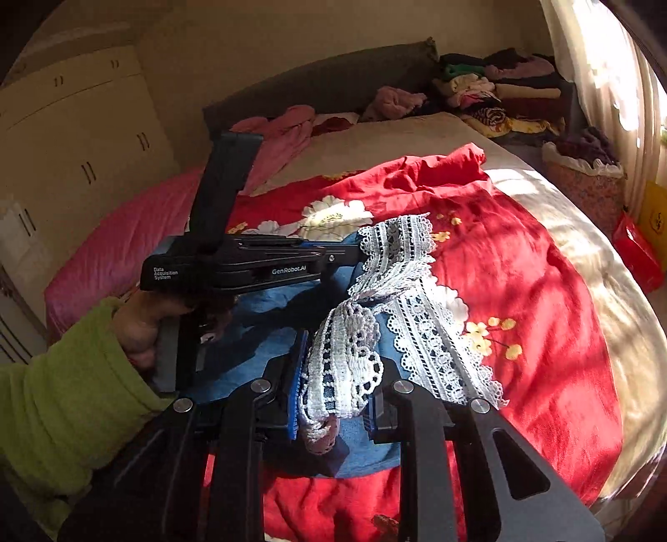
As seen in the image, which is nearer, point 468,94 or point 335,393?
point 335,393

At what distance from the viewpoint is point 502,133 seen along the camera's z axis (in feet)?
3.630

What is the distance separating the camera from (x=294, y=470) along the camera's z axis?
0.165m

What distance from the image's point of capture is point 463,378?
0.179 m

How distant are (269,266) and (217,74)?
8.884 feet

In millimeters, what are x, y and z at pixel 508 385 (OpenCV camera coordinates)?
(148, 94, 161)

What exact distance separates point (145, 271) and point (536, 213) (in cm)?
52.4

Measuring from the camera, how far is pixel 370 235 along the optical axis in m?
0.210

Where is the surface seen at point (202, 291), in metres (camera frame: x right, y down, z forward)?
(-0.079, 0.011, 0.142)

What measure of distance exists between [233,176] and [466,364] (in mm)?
226

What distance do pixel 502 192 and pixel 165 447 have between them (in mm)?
566

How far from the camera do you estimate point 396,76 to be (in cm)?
147.9

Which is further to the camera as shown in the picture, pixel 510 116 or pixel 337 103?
pixel 337 103

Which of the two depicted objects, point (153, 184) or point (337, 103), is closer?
point (337, 103)

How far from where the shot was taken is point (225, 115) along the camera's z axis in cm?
191.6

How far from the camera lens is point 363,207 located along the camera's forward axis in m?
0.481

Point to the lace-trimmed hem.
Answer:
[346, 375]

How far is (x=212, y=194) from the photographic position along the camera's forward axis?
0.137 metres
